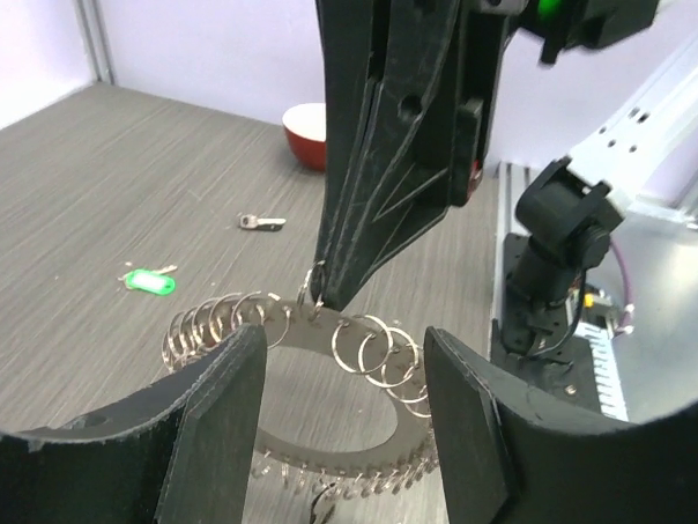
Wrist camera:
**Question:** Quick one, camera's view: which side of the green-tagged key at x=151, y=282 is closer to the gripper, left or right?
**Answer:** Right.

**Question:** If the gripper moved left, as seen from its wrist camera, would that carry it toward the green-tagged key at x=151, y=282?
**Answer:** Yes.

